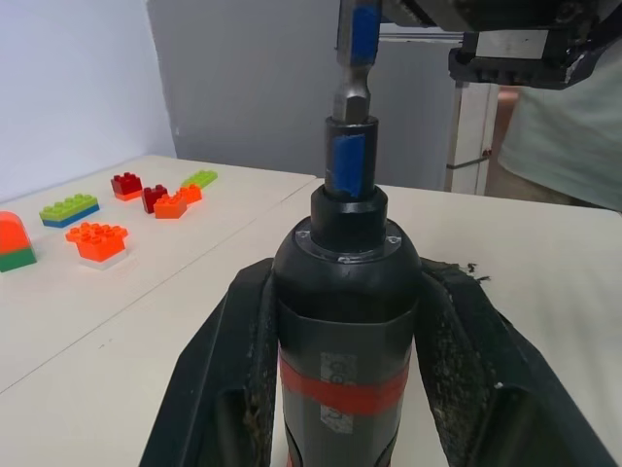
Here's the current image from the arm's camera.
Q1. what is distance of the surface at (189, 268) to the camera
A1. Roughly 367 mm.

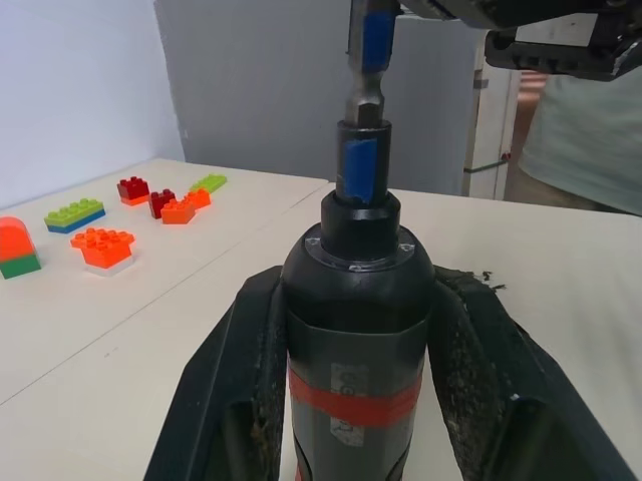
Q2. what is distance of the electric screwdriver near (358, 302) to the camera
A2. Roughly 74 mm.

